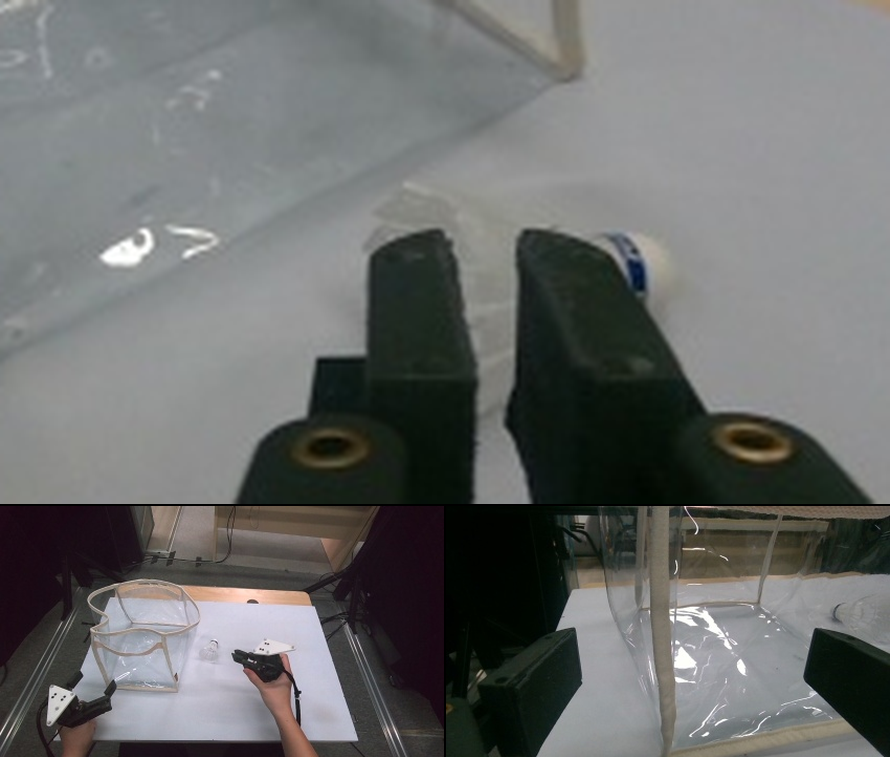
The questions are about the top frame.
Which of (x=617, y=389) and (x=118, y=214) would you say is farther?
(x=118, y=214)

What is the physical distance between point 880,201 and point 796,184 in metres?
0.025

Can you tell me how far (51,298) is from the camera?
0.264 metres

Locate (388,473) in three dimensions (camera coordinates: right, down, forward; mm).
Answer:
(-4, 17, 69)

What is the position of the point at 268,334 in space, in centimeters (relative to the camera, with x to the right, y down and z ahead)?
(-5.0, 2.4, 25.4)

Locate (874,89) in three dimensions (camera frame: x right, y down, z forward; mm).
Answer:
(154, -58, 333)

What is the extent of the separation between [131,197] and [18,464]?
0.338ft

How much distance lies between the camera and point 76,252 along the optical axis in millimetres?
278

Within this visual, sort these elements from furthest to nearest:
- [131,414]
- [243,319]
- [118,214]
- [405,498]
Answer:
1. [118,214]
2. [243,319]
3. [131,414]
4. [405,498]

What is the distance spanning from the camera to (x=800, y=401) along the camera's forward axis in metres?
0.236

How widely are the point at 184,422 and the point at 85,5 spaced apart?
9.09 inches

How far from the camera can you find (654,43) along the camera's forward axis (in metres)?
0.356

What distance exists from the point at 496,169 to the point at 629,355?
22.7cm

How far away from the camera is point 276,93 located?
337 mm

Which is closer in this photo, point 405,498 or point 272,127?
point 405,498

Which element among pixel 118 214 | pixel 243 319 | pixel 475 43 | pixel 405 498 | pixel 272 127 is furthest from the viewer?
pixel 475 43

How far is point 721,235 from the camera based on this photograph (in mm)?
281

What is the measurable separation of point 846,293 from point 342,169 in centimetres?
16.1

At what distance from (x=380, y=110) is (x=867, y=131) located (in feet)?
0.551

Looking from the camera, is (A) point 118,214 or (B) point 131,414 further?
(A) point 118,214

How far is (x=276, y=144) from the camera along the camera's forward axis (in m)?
0.317

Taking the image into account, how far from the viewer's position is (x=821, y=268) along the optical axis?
0.887 ft

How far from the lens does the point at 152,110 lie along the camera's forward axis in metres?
0.332
